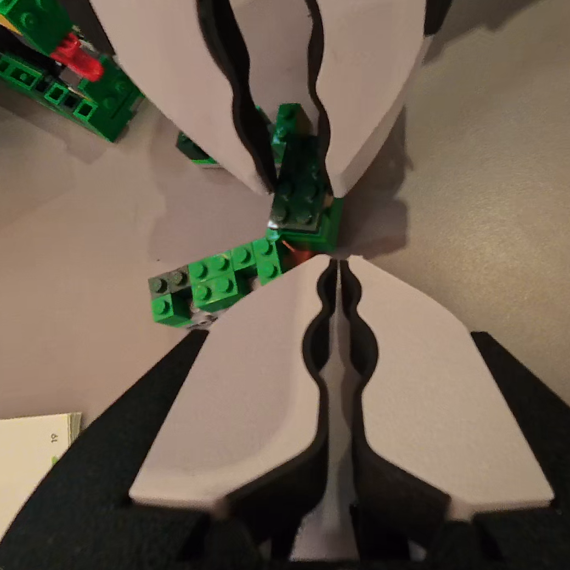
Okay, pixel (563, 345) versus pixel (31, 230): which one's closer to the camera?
Pixel (563, 345), I think.
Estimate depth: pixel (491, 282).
Estimated at 143 mm.
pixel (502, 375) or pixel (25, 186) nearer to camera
Pixel (502, 375) is nearer the lens.
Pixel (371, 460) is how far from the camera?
Around 68 mm.
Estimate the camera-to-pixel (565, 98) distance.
151 mm.
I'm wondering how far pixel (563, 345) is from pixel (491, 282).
About 30 mm apart.
